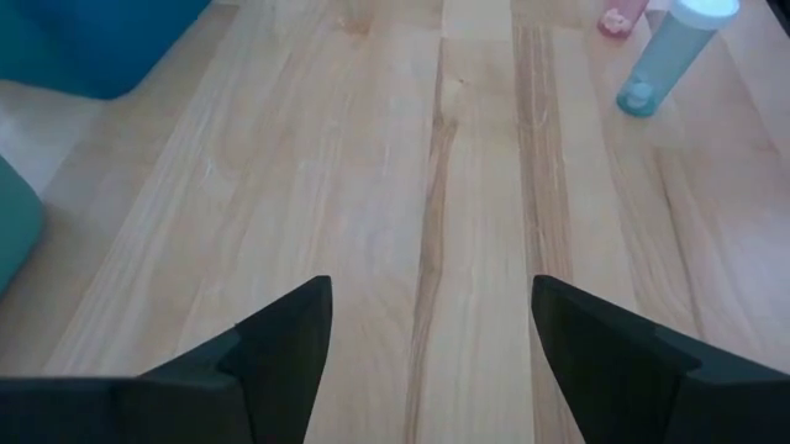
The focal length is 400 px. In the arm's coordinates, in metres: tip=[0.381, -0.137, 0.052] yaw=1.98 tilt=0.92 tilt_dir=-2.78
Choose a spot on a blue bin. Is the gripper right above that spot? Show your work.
Blue bin: pixel (83, 47)
Spot straight below the gripper: (417, 351)
Offset right in the picture ≈ -0.165 m
Offset up in the picture ≈ 0.137 m
Picture right, in the arm's axes = (cos(yaw), sin(yaw)) = (cos(1.98), sin(1.98)) = (-0.398, 0.917)
Picture up, in the arm's axes = (-sin(yaw), cos(yaw)) = (-0.917, -0.398)
Move = offset right × picture right + offset up × picture up = -0.165 × (-0.398, 0.917) + 0.137 × (-0.917, -0.398) = (-0.060, -0.206) m
Goal = tip + move = (0.381, -0.137) + (-0.060, -0.206) = (0.321, -0.343) m
Length of the move = √((-0.060)² + (-0.206)²) = 0.215 m
Lined up (within 0.02 m)? 0.215 ≥ 0.02, so no
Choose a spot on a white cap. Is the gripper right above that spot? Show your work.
White cap: pixel (698, 17)
Spot straight below the gripper: (417, 351)
Offset right in the picture ≈ 0.122 m
Offset up in the picture ≈ 0.128 m
Picture right, in the arm's axes = (cos(yaw), sin(yaw)) = (cos(1.98), sin(1.98)) = (-0.398, 0.917)
Picture up, in the arm's axes = (-sin(yaw), cos(yaw)) = (-0.917, -0.398)
Move = offset right × picture right + offset up × picture up = 0.122 × (-0.398, 0.917) + 0.128 × (-0.917, -0.398) = (-0.166, 0.061) m
Goal = tip + move = (0.381, -0.137) + (-0.166, 0.061) = (0.215, -0.076) m
Length of the move = √((-0.166)² + 0.061²) = 0.177 m
Lined up (within 0.02 m)? 0.177 ≥ 0.02, so no
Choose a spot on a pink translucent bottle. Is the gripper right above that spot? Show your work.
Pink translucent bottle: pixel (615, 24)
Spot straight below the gripper: (417, 351)
Offset right in the picture ≈ 0.135 m
Offset up in the picture ≈ 0.208 m
Picture right, in the arm's axes = (cos(yaw), sin(yaw)) = (cos(1.98), sin(1.98)) = (-0.398, 0.917)
Picture up, in the arm's axes = (-sin(yaw), cos(yaw)) = (-0.917, -0.398)
Move = offset right × picture right + offset up × picture up = 0.135 × (-0.398, 0.917) + 0.208 × (-0.917, -0.398) = (-0.244, 0.041) m
Goal = tip + move = (0.381, -0.137) + (-0.244, 0.041) = (0.137, -0.096) m
Length of the move = √((-0.244)² + 0.041²) = 0.247 m
Lined up (within 0.02 m)? 0.247 ≥ 0.02, so no
